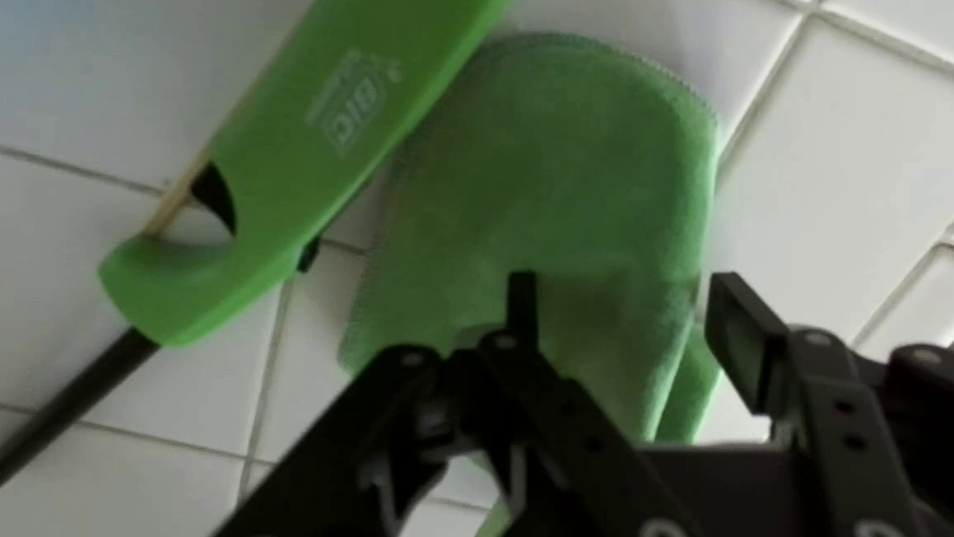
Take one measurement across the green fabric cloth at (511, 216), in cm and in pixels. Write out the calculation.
Real size ≈ 8.5 cm
Edge pixels: (397, 188), (700, 262)
Size in pixels = √((700 − 397)² + (262 − 188)²) = 312 px
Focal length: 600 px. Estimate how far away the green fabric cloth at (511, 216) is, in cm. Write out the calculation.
Distance = focal length × real size / size in pixels = 600 × 8.5 / 312 = 16.3 cm
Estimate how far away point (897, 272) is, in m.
0.196
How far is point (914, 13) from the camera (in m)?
0.155
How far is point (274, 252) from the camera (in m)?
0.165
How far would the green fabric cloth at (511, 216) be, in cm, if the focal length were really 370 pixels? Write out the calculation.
Distance = focal length × real size / size in pixels = 370 × 8.5 / 312 = 10.1 cm
